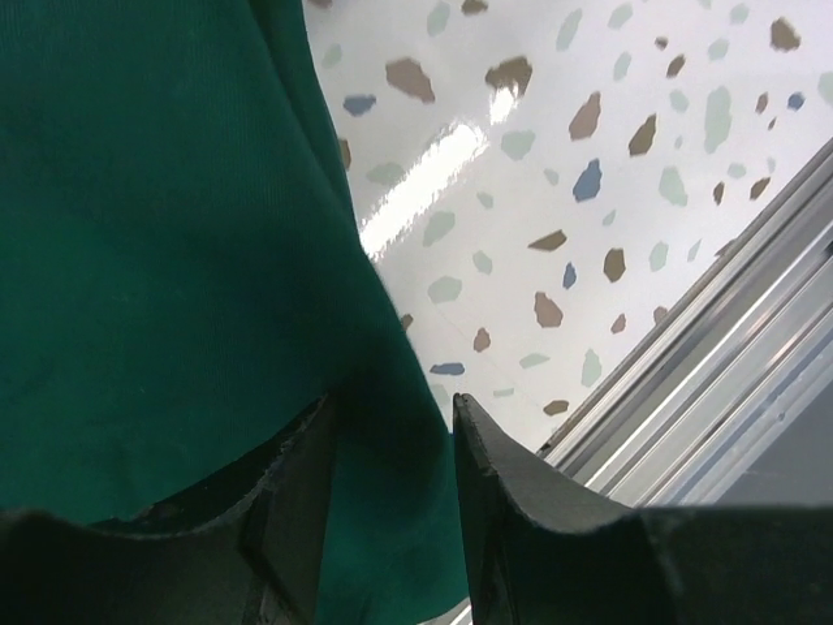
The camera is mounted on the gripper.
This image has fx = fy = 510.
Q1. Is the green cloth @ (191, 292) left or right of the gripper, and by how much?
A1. Left: 0.066 m

